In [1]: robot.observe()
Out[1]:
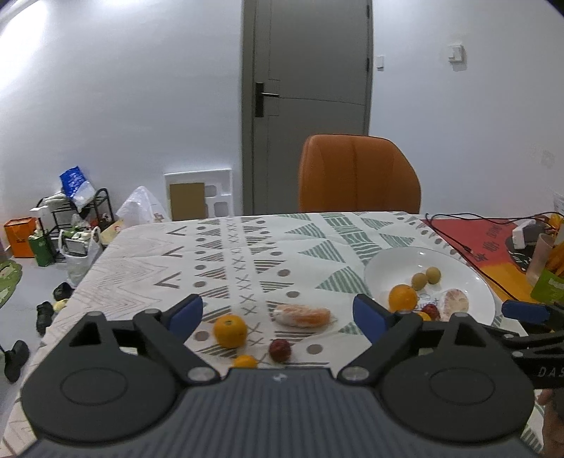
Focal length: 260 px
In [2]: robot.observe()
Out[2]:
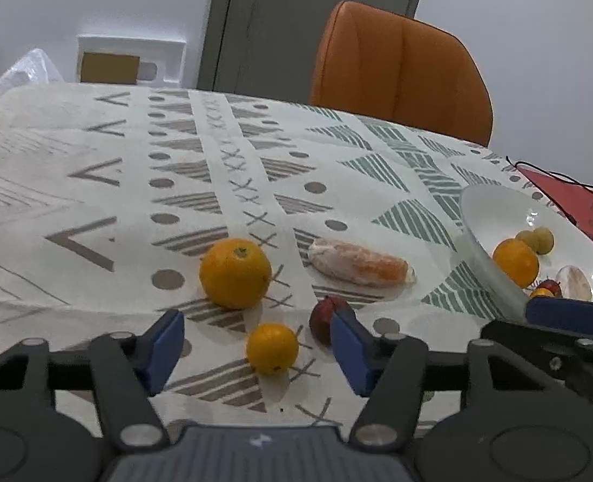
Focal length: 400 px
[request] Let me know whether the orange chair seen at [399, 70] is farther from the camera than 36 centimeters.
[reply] yes
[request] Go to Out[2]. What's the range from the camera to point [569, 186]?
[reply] ~65 centimeters
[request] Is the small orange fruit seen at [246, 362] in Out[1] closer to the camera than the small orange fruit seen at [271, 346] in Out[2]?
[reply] no
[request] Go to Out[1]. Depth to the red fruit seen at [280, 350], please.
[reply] ~26 centimeters
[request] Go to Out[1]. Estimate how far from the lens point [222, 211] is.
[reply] ~180 centimeters
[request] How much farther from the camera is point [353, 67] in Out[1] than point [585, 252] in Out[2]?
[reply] 115 centimeters
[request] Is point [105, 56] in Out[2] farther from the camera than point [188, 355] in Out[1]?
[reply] yes
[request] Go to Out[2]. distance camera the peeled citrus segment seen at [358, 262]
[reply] ~25 centimeters
